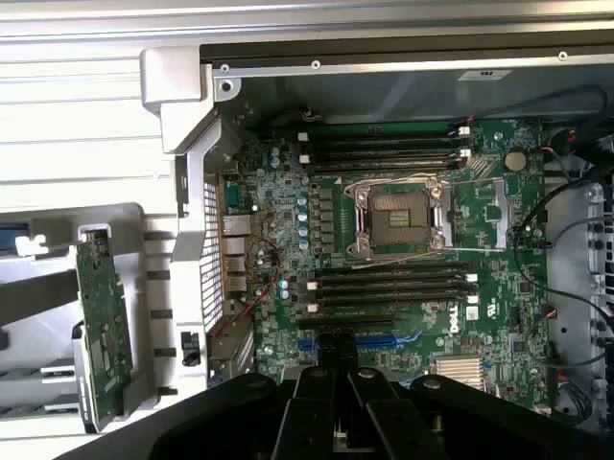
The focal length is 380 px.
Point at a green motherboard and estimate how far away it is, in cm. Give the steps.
Position in the image: (301, 208)
Endpoints: (248, 270), (513, 264)
Apparent span = √((513 − 248)² + (270 − 264)²) = 265 px
True span ≈ 25.5 cm
Distance from the camera = focal length × true span / apparent span = 380 × 25.5 / 265 = 36.6 cm
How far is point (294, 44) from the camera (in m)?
0.207
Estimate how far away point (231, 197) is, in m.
0.353
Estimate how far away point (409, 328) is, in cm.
36.4
